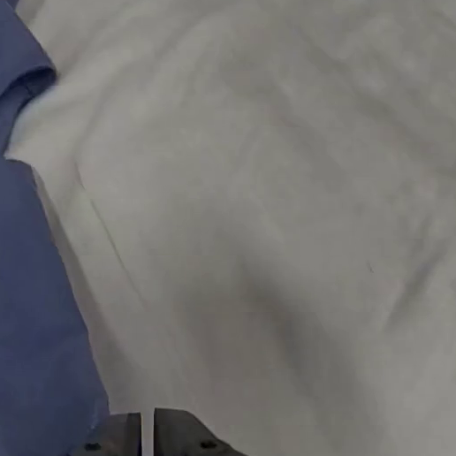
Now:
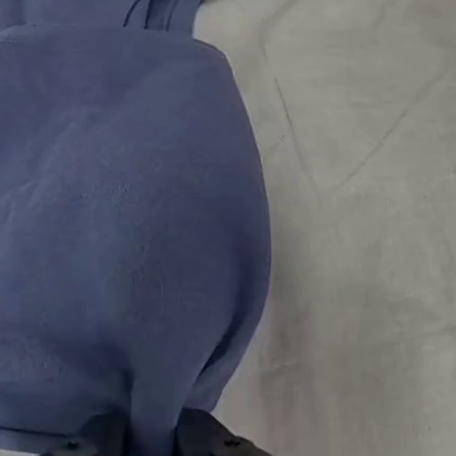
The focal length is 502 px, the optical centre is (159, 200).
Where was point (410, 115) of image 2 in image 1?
[227, 188]
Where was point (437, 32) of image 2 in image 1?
[246, 85]
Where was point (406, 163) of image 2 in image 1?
[229, 239]
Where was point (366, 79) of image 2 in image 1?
[179, 167]
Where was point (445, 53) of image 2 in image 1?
[257, 105]
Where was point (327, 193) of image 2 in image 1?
[157, 298]
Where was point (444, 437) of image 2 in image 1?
out of view
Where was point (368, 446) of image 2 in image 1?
out of view
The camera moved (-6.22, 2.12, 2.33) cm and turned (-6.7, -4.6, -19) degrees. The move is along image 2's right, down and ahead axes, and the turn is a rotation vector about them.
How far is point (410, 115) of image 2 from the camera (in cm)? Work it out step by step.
Match in image 1: (227, 188)
Lens distortion: too large to triangulate
Estimated depth ≈ 22.0 cm
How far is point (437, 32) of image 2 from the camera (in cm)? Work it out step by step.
Match in image 1: (246, 85)
Lens distortion: too large to triangulate
Estimated depth ≈ 25.3 cm
